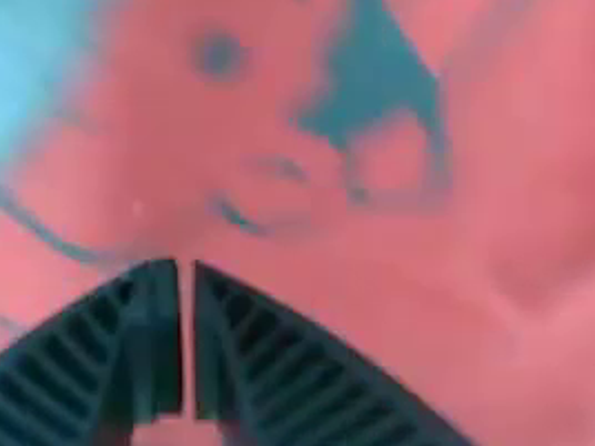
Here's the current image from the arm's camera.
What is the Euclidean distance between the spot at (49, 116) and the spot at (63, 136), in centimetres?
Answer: 0.5cm
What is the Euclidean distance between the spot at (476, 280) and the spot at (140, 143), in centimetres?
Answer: 7.1cm
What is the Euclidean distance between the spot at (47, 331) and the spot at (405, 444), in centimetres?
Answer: 4.2cm
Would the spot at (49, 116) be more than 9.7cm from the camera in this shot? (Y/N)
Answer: Y
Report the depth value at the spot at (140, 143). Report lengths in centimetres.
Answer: 19.7cm
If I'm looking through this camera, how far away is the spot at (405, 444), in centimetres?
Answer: 9.9cm
